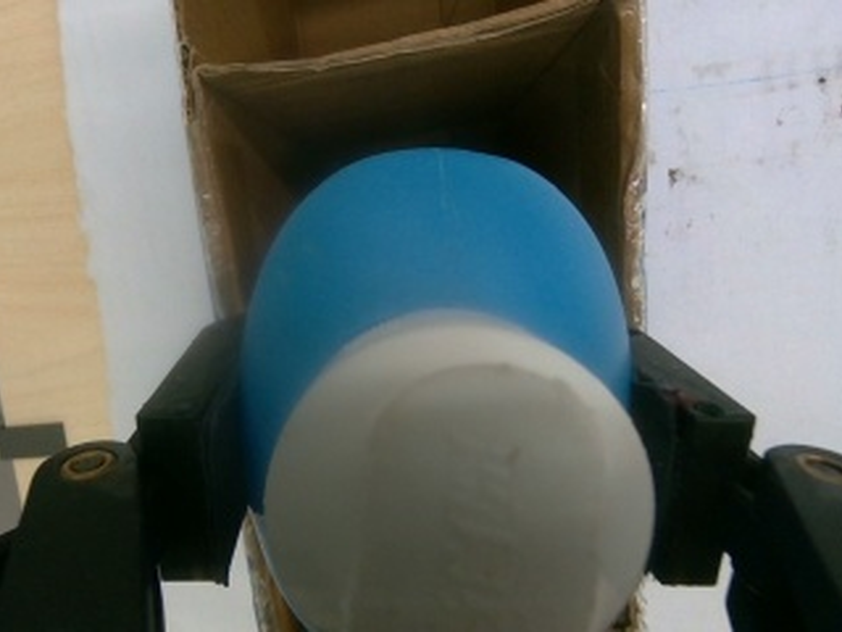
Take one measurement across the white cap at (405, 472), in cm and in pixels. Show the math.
True size ~ 4.0 cm
Opposite edges: (269, 472), (648, 472)
Size in pixels = 648 - 269 = 379 px
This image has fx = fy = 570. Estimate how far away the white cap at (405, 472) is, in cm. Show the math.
Depth = focal length * true size / size in pixels = 570 * 4.0 / 379 = 6.0 cm
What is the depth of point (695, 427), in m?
0.072
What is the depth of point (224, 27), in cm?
15.5
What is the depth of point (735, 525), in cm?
7.2
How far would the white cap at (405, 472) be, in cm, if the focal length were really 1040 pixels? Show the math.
Depth = focal length * true size / size in pixels = 1040 * 4.0 / 379 = 11.0 cm
